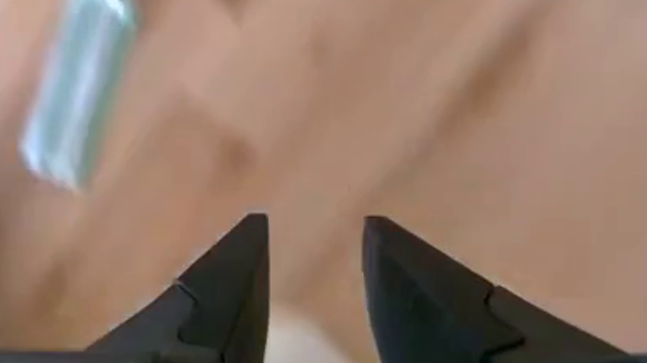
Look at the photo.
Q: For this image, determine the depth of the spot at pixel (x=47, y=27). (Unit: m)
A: 0.237 meters or so.
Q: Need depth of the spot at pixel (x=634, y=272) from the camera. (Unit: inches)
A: I'd estimate 7.9 inches.
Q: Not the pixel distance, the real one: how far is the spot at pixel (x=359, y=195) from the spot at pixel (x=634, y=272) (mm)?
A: It comes to 99 millimeters.
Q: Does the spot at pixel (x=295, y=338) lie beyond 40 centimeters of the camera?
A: nope
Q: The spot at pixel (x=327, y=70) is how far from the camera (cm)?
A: Roughly 21.5 centimeters from the viewpoint.
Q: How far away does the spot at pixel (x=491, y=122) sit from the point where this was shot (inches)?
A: 8.1 inches.
